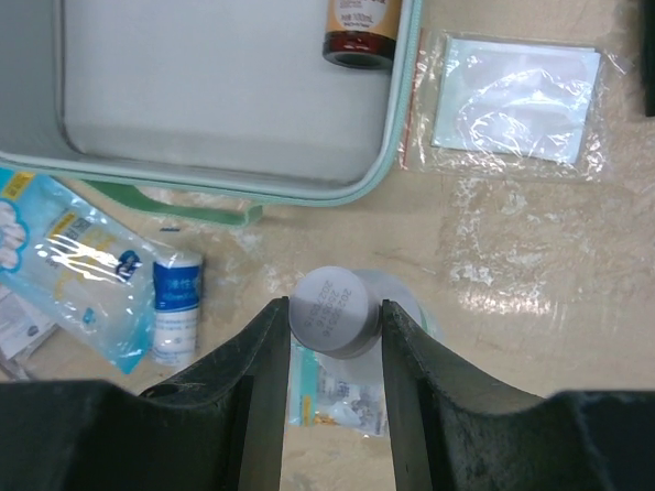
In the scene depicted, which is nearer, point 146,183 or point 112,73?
point 146,183

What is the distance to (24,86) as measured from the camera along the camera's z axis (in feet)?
0.94

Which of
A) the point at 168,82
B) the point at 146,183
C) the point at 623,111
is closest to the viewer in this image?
the point at 146,183

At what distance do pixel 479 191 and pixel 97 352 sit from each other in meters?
0.33

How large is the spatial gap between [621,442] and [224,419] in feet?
0.16

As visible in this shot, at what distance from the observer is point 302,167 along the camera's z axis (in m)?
0.29

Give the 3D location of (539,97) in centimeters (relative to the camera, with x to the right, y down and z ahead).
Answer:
(13.1, -9.2, 26.4)

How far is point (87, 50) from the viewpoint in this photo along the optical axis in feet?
1.01

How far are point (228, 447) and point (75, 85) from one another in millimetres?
330

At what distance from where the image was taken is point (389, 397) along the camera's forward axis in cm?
12.8

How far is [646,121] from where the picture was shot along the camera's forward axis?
10.28 inches

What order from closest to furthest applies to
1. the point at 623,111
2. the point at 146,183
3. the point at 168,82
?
the point at 146,183 < the point at 623,111 < the point at 168,82

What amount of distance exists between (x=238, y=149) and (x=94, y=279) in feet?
0.49

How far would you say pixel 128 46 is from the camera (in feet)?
0.99

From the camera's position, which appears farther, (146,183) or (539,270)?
(539,270)

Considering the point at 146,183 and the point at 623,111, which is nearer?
the point at 146,183

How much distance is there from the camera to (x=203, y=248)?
327 mm

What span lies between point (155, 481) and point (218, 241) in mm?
285

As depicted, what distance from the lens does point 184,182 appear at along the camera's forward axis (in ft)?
0.76

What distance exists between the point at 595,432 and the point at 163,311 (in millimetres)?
308

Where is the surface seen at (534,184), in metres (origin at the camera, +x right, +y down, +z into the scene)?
(0.135, -0.040, 0.279)

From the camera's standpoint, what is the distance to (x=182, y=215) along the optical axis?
26.0 centimetres

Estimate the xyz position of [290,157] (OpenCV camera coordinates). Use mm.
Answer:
(-25, -59, 295)
